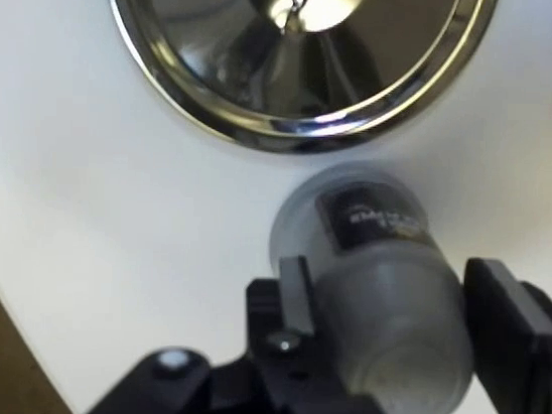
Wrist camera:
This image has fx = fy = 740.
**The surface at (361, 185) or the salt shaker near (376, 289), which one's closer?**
The salt shaker near (376, 289)

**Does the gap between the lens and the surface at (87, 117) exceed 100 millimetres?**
Yep

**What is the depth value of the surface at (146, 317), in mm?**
~245 millimetres

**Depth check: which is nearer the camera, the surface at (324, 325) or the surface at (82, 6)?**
The surface at (324, 325)

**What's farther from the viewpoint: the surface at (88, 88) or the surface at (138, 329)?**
The surface at (138, 329)

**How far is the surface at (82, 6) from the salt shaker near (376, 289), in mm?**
~114 millimetres

